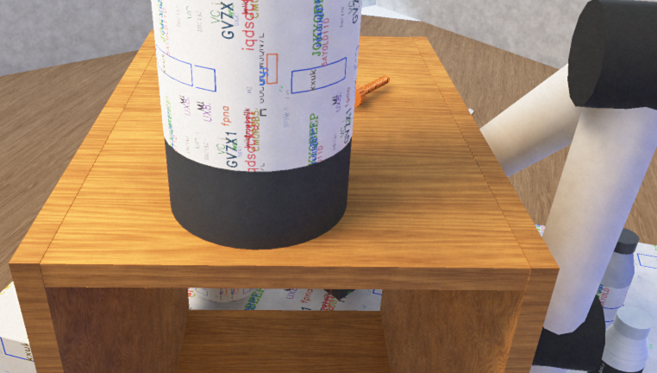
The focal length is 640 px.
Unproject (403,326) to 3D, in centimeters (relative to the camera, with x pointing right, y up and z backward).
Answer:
(6.7, -12.5, -57.3)

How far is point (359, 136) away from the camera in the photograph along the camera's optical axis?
15.12 inches

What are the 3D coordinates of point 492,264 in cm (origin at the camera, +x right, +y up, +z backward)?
(7.2, -3.4, -28.3)

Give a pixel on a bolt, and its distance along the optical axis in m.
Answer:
(368, 89), 0.427 m

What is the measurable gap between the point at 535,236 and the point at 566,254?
183 millimetres

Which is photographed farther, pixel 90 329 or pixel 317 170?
pixel 90 329

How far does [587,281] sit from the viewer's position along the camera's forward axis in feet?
1.563

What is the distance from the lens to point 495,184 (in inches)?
13.47

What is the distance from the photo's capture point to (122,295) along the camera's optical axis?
40.8cm

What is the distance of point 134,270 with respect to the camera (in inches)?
10.70

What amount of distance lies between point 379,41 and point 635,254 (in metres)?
0.524

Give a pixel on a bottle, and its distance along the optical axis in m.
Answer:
(623, 350), 0.576 m

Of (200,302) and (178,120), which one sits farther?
(200,302)

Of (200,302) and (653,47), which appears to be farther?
(200,302)

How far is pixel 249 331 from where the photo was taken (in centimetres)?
67.8

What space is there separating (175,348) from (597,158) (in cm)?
41.5

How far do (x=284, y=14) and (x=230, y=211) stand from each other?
0.089m

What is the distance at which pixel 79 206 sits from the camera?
1.002 feet

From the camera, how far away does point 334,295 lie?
74.8 centimetres
